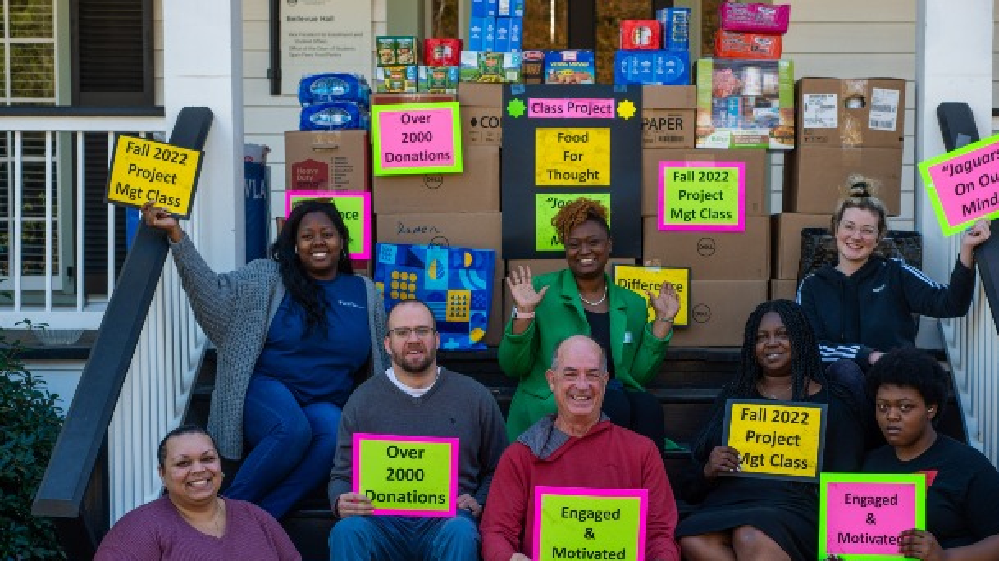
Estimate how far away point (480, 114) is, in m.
6.00
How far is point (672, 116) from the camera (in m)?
6.02
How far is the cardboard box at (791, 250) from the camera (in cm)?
605.5
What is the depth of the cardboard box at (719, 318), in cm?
607.8
